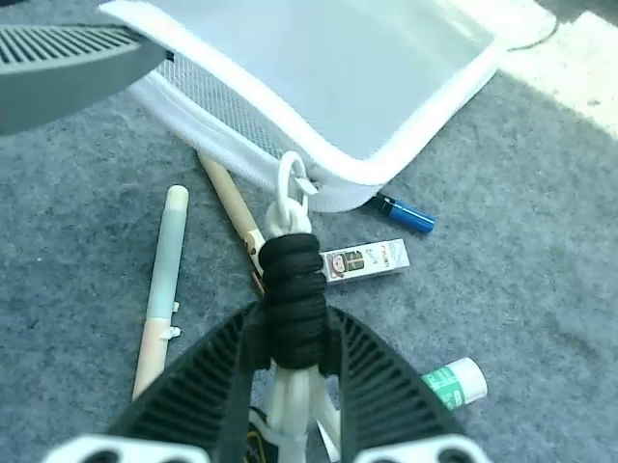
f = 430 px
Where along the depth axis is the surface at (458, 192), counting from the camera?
25.4 centimetres

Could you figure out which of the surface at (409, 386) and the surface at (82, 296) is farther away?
the surface at (82, 296)

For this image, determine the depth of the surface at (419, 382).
9.3 centimetres

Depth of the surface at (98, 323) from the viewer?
21.7 centimetres

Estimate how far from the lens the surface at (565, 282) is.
24.3 centimetres

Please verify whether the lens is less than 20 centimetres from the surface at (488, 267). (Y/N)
N

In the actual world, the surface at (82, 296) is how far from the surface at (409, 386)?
18.9 centimetres

